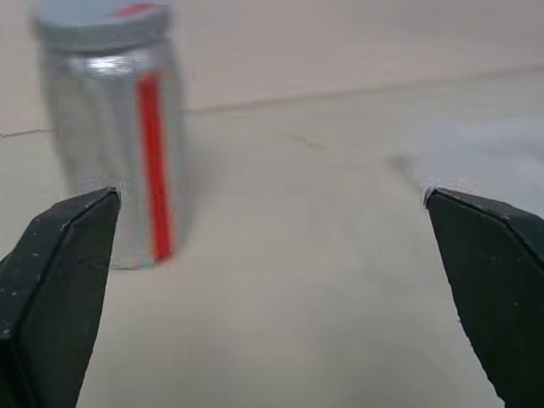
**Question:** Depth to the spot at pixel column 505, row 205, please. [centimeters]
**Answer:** 8.8 centimeters

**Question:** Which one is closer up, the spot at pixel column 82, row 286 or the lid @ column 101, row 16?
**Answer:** The spot at pixel column 82, row 286

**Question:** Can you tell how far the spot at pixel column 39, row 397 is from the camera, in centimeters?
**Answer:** 6.3 centimeters

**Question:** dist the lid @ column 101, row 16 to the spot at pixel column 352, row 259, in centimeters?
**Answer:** 14.5 centimeters

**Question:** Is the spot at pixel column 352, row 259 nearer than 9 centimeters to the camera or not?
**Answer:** No

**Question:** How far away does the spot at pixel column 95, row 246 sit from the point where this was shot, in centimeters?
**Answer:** 8.3 centimeters

